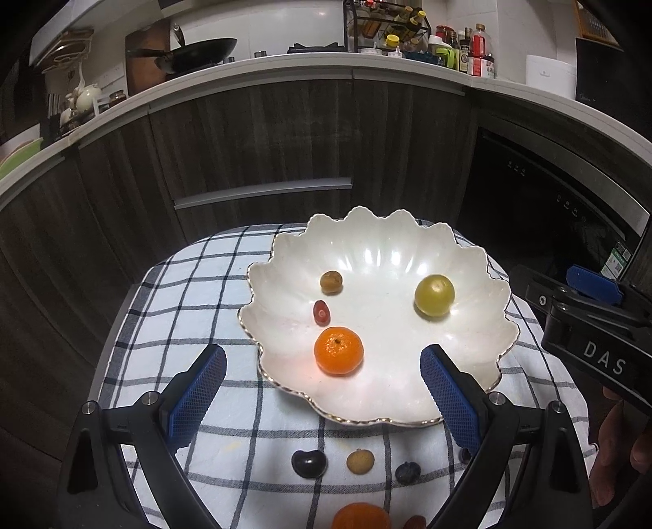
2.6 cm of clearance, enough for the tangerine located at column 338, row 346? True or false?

false

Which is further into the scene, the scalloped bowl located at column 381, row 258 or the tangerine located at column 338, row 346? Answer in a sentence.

Of the two, the scalloped bowl located at column 381, row 258 and the tangerine located at column 338, row 346, the farther is the scalloped bowl.

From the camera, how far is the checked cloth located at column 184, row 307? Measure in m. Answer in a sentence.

Measured from the camera, the checked cloth located at column 184, row 307 is 0.302 m away.

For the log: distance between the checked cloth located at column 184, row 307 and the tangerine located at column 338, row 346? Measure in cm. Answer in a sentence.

Going straight from the checked cloth located at column 184, row 307 to the tangerine located at column 338, row 346 covers 21.9 cm.

